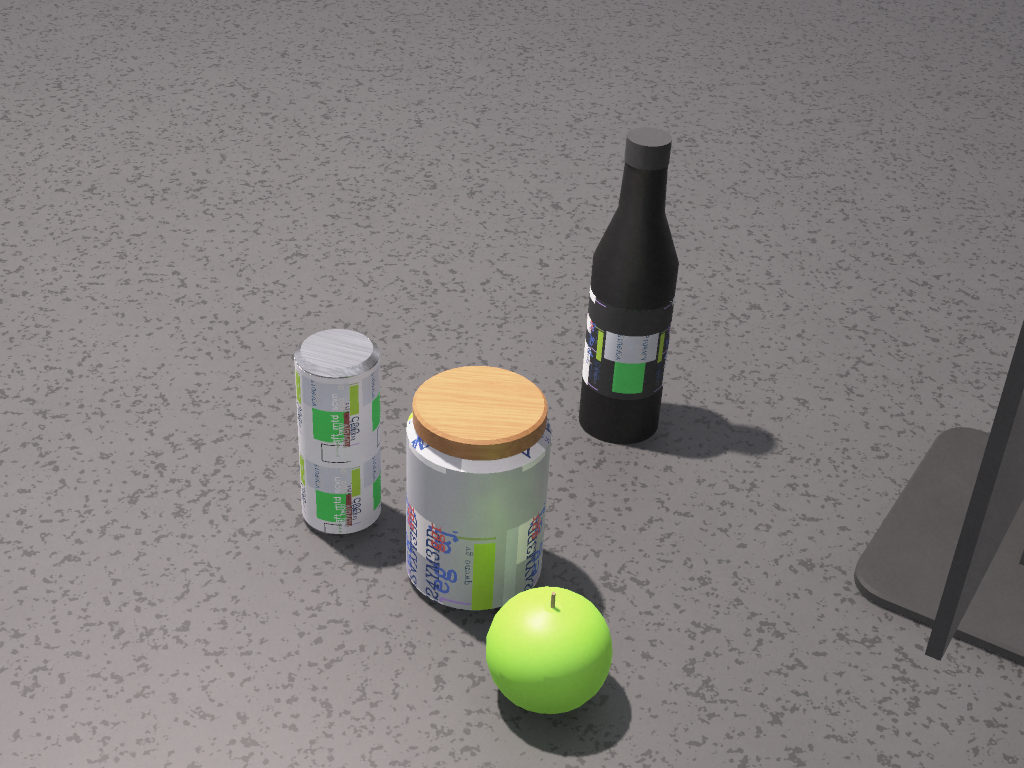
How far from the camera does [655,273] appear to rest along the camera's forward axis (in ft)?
3.126

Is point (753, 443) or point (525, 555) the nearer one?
point (525, 555)

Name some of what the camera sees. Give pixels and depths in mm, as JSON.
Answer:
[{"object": "can", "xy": [339, 430], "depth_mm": 878}]

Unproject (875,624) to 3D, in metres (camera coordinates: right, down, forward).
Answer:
(0.229, 0.152, 0.885)

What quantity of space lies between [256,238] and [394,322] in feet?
0.618

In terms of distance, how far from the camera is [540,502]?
853 mm

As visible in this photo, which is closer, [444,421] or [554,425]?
[444,421]

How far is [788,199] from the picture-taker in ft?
4.509

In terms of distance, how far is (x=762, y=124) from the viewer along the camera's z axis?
4.992 ft

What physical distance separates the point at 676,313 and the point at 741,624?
14.66 inches

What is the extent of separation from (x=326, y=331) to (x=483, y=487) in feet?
0.513

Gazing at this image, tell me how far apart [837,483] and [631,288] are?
20.9 centimetres

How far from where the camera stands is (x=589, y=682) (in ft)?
2.562

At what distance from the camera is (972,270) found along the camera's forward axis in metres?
1.272

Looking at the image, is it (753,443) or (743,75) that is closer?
(753,443)

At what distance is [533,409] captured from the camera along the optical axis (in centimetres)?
83.0

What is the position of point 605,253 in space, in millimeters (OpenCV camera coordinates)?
(64, -89, 960)

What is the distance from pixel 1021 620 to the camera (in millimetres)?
880
